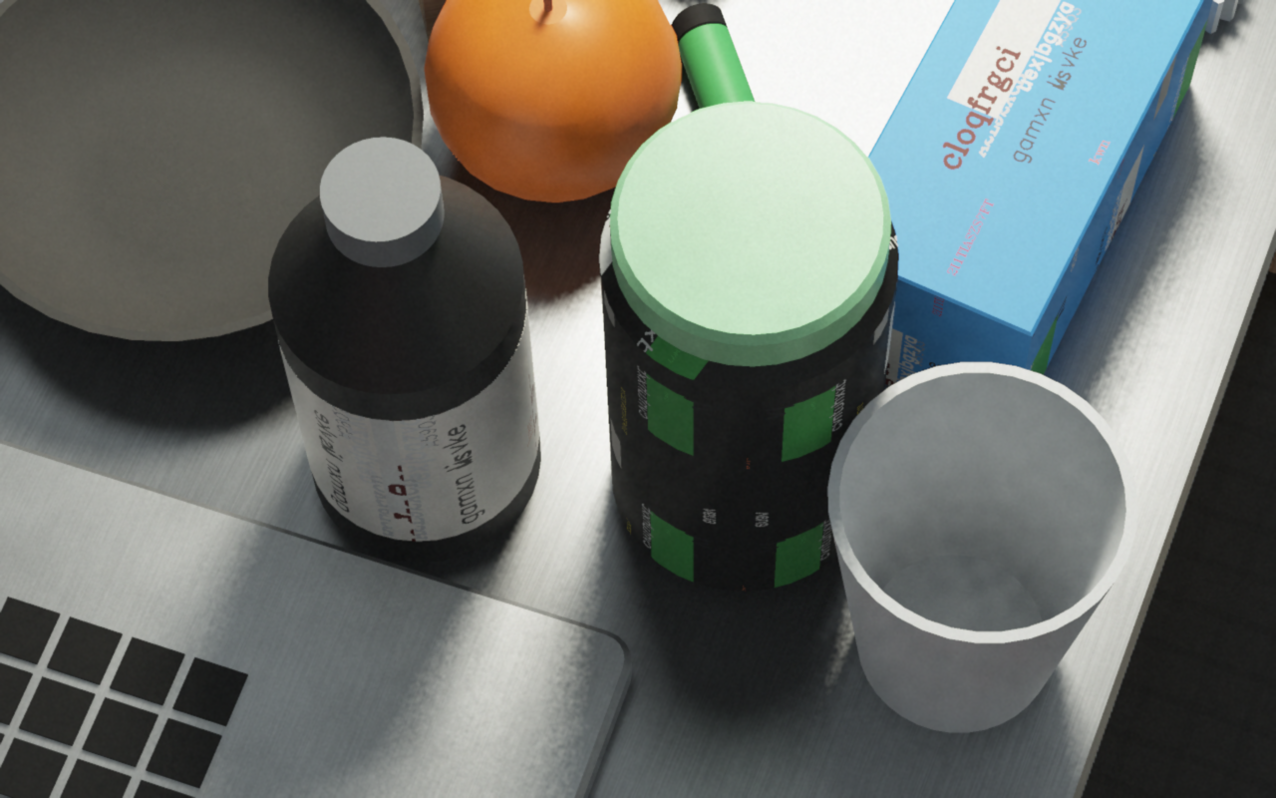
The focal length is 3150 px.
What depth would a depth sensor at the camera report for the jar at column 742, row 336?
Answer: ~76.5 centimeters
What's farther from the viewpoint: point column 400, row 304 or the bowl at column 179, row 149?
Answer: the bowl at column 179, row 149
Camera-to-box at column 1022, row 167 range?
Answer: ~88.5 centimeters
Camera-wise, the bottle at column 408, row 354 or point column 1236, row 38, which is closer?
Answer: the bottle at column 408, row 354
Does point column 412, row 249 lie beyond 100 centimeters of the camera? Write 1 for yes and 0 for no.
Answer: 0
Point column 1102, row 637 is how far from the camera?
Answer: ~89.1 centimeters
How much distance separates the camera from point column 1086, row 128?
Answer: ~89.0 centimeters
